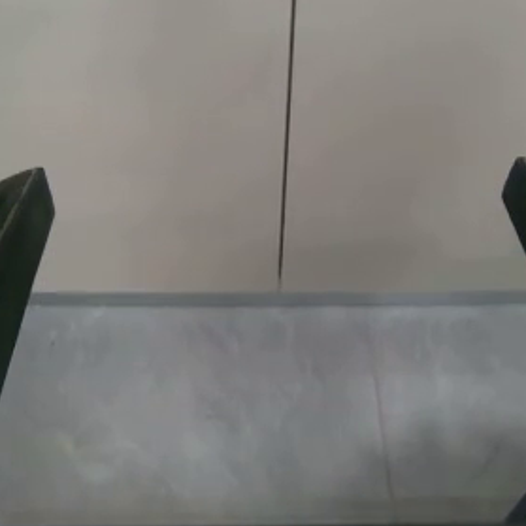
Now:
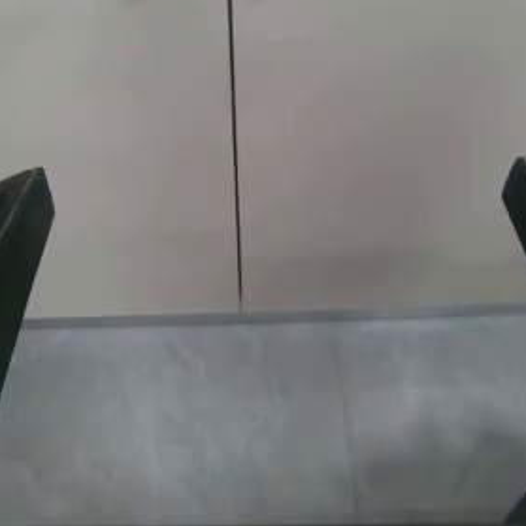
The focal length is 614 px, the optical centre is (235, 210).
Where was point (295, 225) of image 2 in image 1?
[338, 205]
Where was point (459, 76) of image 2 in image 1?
[510, 58]
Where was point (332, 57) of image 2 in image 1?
[389, 36]
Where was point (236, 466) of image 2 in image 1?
[270, 443]
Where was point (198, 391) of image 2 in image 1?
[233, 370]
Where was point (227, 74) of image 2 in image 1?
[286, 51]
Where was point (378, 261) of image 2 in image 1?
[416, 244]
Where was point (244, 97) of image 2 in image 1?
[300, 74]
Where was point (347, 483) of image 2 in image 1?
[380, 463]
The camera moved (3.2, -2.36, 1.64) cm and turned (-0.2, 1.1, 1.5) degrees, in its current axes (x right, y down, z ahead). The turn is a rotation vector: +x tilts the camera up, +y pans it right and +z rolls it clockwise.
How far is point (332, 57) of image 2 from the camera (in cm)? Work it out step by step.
Same point in image 1: (389, 36)
Lens distortion: small
Corrected for the turn = (389, 36) rotated by (0.2, -1.1, -1.5) degrees = (372, 31)
Shift in x = 372 - 332 = 40 px
Pixels from centre = 372 - 235 = 137 px
Depth = (focal length * move right - pixels from centre * move ahead) / shift = (614 * 3.2 - 137 * 1.64) / 40 = (1964.8 - 224.68) / 40 = 1740.12 / 40 = 43.5 cm
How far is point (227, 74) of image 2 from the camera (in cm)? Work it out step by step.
Same point in image 1: (286, 51)
Lens distortion: small
Corrected for the turn = (286, 51) rotated by (0.2, -1.1, -1.5) degrees = (270, 48)
Shift in x = 270 - 227 = 43 px
Pixels from centre = 270 - 235 = 35 px
Depth = (focal length * move right - pixels from centre * move ahead) / shift = (614 * 3.2 - 35 * 1.64) / 43 = (1964.8 - 57.4) / 43 = 1907.4 / 43 = 44.4 cm
